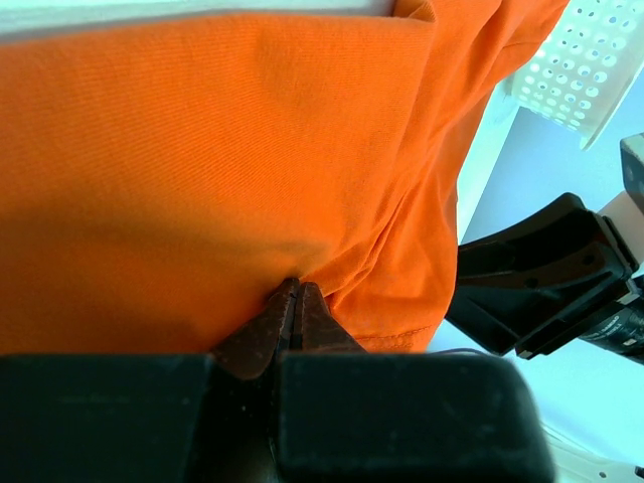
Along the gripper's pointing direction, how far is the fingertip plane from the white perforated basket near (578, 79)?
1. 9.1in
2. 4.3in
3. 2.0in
1
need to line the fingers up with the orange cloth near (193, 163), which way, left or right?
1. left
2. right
1
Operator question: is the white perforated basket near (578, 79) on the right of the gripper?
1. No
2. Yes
2
